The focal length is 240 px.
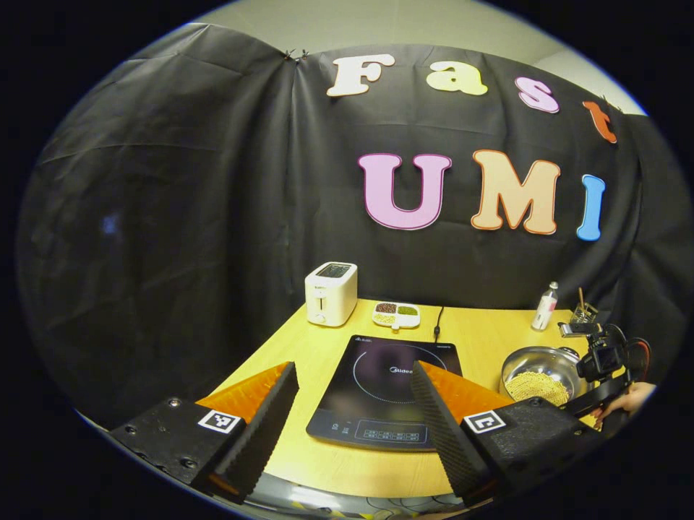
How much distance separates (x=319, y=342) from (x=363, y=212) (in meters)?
0.513

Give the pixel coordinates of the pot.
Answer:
(540,365)

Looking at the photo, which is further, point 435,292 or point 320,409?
point 435,292

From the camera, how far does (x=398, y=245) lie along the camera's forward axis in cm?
78.9

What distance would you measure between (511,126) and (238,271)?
1.137 m

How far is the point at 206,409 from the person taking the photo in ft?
0.215

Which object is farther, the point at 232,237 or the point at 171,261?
the point at 232,237

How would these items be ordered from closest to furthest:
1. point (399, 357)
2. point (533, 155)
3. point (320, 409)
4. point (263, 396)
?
point (263, 396)
point (320, 409)
point (399, 357)
point (533, 155)

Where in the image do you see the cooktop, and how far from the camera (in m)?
(390, 386), 0.369 m

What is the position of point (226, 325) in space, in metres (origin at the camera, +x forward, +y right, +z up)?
(0.690, -0.415, -0.252)

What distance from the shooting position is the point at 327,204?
2.749 feet

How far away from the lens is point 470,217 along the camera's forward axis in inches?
26.50

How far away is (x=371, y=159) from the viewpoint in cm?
74.4

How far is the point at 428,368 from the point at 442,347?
0.438 m

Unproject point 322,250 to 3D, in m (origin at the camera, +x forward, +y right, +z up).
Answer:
(0.883, -0.093, 0.039)

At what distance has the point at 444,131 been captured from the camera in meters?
0.619

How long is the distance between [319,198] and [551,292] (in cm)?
89.3

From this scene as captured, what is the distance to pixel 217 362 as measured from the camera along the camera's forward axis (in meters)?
0.637

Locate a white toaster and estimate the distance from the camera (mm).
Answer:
(330,292), 626 mm
